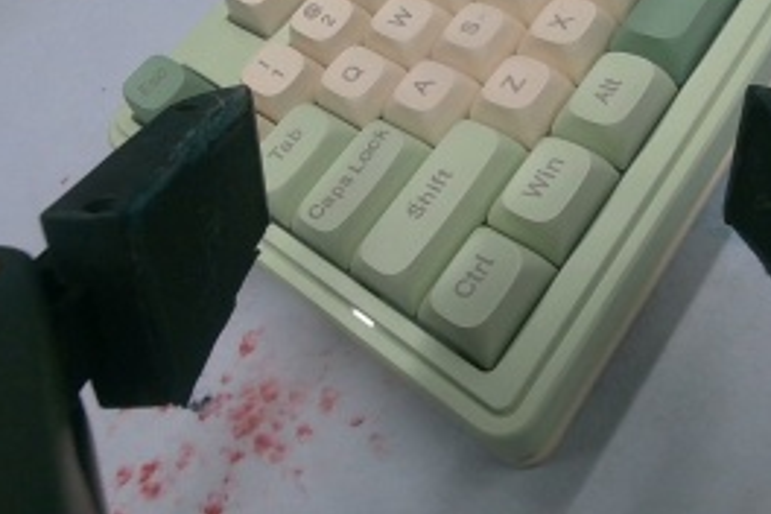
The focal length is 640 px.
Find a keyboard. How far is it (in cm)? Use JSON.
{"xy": [500, 27], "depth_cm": 14.5}
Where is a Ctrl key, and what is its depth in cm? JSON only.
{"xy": [489, 290], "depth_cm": 11.4}
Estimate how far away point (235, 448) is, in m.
0.14
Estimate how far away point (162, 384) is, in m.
0.07
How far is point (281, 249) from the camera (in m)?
0.14
